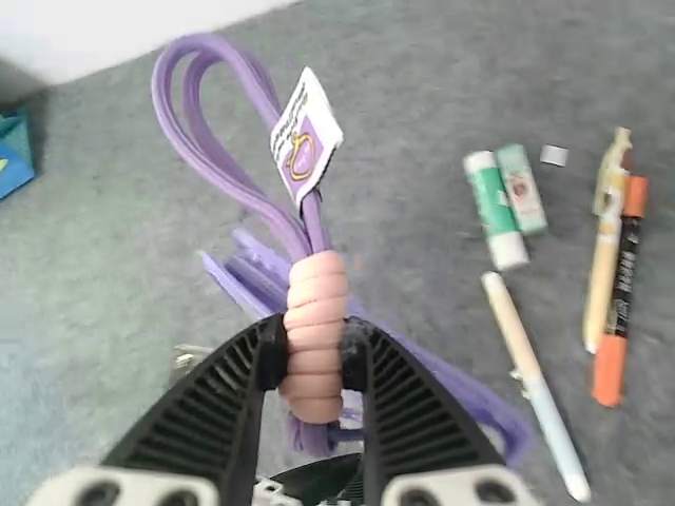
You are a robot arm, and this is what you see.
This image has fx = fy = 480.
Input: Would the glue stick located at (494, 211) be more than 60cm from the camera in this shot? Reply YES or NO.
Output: NO.
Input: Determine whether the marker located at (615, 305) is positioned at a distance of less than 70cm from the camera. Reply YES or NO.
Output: YES.
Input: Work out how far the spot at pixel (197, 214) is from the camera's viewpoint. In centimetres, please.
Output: 39.8cm.
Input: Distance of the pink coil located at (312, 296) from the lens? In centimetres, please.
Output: 12.3cm.
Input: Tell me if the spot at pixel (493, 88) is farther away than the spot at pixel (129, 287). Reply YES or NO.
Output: NO.
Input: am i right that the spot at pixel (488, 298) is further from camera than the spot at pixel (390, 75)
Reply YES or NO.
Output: NO.
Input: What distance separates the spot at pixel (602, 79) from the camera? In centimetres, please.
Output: 30.7cm.
